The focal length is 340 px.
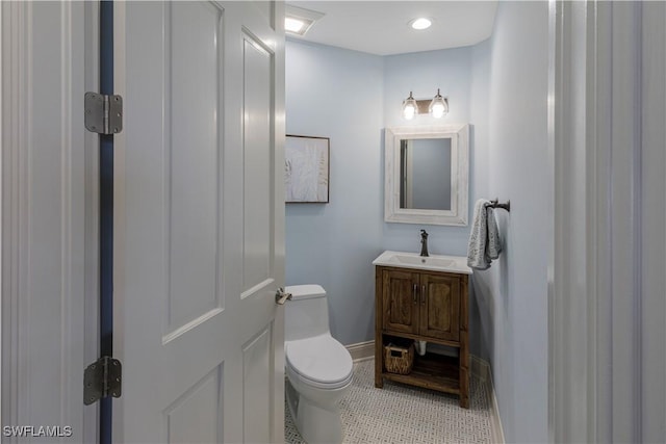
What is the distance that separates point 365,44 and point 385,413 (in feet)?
8.54

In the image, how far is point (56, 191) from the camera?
0.63 meters

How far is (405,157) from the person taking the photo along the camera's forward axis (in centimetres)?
278

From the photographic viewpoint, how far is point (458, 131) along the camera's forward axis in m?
2.61

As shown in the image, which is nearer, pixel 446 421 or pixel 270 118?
pixel 270 118

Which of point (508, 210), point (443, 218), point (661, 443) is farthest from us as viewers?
point (443, 218)

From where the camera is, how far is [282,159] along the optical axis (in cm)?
146

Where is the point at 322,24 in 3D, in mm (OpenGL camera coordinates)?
(-74, 1331, -2283)

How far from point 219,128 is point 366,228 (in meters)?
1.94

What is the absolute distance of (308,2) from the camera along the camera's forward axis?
201 centimetres

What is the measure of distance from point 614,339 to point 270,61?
135 centimetres

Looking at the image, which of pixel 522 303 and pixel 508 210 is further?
pixel 508 210

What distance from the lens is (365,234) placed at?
2.82 metres

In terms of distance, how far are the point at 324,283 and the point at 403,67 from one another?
6.10 ft

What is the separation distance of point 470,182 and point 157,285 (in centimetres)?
239

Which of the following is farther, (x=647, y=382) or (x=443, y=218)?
(x=443, y=218)

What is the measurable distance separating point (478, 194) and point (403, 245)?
2.30 ft

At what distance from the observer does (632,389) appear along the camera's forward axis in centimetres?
37

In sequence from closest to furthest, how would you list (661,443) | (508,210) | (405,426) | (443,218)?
1. (661,443)
2. (508,210)
3. (405,426)
4. (443,218)

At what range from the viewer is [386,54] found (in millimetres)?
2766

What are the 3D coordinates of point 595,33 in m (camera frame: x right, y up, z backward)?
(0.30, 0.22, -0.39)

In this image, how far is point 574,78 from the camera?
0.42 metres

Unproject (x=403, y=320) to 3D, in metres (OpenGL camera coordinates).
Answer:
(0.49, -0.68, -2.35)
